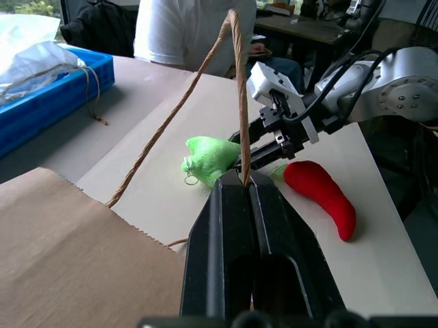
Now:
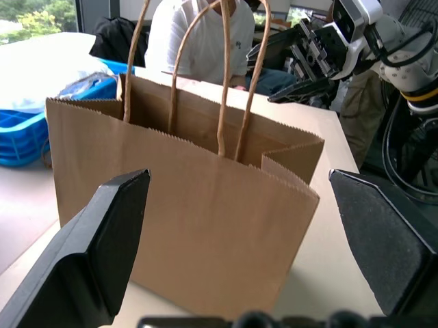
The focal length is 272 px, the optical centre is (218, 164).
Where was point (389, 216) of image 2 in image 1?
on the gripper
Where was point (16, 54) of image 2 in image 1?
out of view
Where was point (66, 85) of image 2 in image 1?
[15, 80]
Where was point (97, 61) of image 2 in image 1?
[64, 50]
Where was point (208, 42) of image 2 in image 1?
[203, 28]
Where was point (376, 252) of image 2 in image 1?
on the gripper
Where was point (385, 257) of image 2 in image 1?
on the gripper
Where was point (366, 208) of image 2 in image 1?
on the gripper
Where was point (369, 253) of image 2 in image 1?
on the gripper
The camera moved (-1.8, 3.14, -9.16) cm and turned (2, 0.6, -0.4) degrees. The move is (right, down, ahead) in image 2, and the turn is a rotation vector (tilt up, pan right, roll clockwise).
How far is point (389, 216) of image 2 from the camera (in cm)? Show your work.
Match in image 1: it moves with the camera, so can't triangulate
Depth: about 7.0 cm
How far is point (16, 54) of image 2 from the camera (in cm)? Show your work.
Match in image 1: out of view, so can't triangulate
Depth: about 44.2 cm
